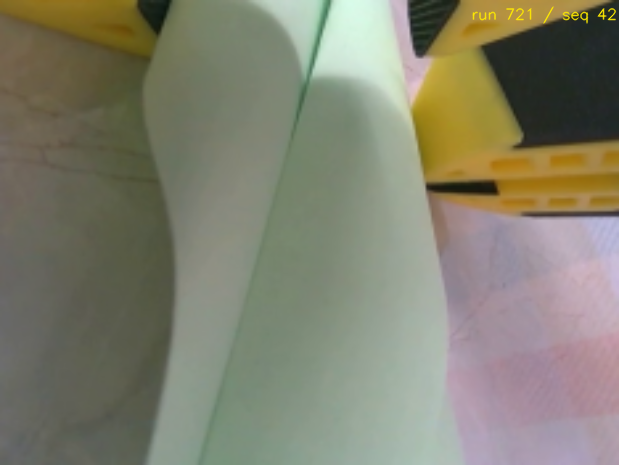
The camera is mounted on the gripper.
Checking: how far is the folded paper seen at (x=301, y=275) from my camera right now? It's roughly 8.1 cm from the lens.
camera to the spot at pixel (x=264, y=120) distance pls About 8.3 cm.
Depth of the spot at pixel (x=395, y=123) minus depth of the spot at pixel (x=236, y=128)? That's about 2.6 cm.
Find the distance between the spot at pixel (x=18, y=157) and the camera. 6.4 cm from the camera.
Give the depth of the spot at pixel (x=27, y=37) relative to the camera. Its depth is about 7.1 cm.
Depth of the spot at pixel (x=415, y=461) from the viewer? 8.1 cm.
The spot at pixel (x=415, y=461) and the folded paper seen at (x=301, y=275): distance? About 3.5 cm apart.
